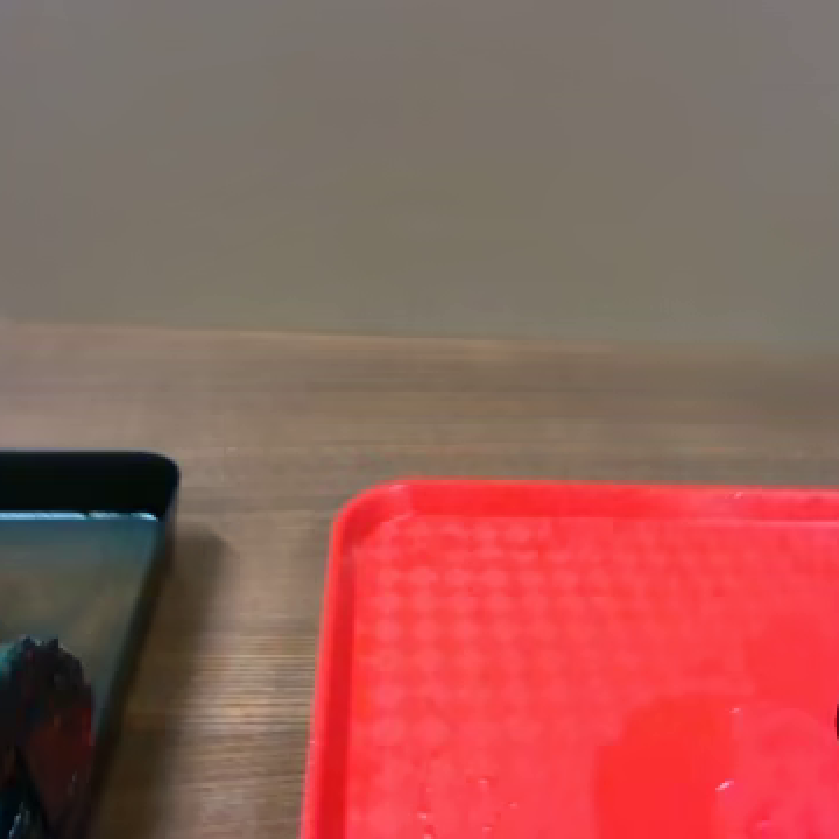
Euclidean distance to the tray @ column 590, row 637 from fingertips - 26.0 cm.
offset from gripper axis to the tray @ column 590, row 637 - 5.7 cm to the right / 16.5 cm down.
